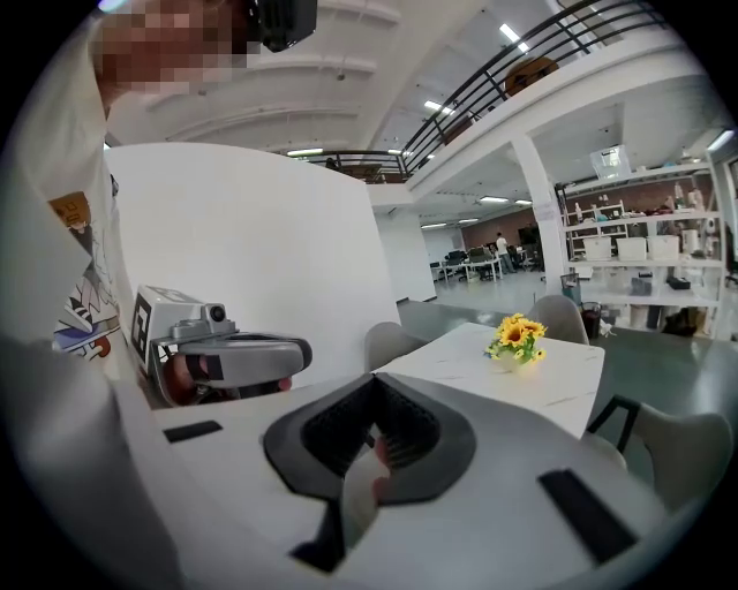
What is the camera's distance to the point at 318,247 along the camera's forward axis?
1.327 metres

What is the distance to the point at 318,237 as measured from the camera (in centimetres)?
133.1

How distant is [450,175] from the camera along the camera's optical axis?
8.138 feet

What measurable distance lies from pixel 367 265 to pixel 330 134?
6.245 meters

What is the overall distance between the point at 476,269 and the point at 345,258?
603.9cm

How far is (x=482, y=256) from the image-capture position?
5.341 metres

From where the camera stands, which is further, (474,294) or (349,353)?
(474,294)

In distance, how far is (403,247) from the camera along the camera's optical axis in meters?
4.935

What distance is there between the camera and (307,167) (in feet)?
4.330

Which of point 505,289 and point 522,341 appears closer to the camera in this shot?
point 522,341

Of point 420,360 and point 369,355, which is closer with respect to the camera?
point 420,360

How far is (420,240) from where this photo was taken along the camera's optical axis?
16.580ft

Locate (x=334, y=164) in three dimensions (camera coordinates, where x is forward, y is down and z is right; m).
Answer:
(3.177, -2.704, -0.828)

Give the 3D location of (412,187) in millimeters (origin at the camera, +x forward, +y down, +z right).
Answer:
(3349, -2222, 809)

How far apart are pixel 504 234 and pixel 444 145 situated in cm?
467.0

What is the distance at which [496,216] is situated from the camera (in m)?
5.474

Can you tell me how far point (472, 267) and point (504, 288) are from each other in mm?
2027

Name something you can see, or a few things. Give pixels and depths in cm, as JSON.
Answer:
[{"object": "table", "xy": [507, 382], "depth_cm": 43.6}]
